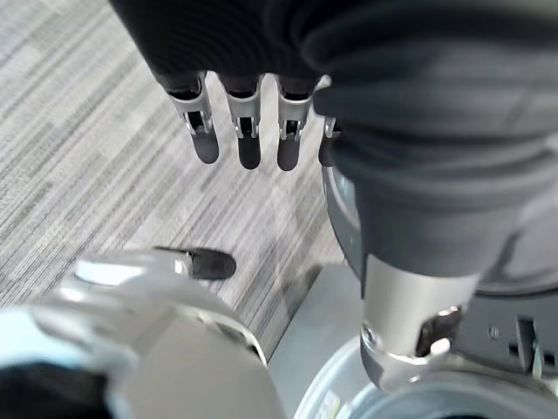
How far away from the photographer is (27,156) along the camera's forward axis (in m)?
0.476

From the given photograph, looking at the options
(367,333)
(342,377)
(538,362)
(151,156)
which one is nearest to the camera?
(367,333)

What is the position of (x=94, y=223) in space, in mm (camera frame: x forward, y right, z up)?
(505, -351, 5)

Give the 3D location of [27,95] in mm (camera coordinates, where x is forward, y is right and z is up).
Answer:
(482, -460, 233)

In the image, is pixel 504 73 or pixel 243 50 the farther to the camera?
pixel 243 50

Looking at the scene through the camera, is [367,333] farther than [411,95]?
Yes

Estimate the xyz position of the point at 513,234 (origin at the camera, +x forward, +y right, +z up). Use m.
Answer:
(0.234, 0.196, -0.007)

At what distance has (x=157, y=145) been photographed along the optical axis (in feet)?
1.805

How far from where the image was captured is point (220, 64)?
0.228ft

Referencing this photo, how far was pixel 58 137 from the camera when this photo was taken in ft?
1.623

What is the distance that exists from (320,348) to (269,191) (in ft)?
1.133

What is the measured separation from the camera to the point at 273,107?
2.114ft

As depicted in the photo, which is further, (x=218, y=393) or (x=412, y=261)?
(x=218, y=393)

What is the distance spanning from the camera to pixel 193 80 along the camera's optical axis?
0.343ft

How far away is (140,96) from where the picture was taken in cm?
54.7

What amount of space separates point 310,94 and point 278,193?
510 mm

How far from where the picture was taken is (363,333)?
96 millimetres

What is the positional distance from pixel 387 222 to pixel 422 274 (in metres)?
0.017

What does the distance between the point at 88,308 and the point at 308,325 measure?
1.423ft

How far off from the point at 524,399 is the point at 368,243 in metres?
0.292

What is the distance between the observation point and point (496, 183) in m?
0.049

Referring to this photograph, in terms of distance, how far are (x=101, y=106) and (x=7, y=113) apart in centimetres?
14.8

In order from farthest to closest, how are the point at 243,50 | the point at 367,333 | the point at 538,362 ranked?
1. the point at 538,362
2. the point at 367,333
3. the point at 243,50
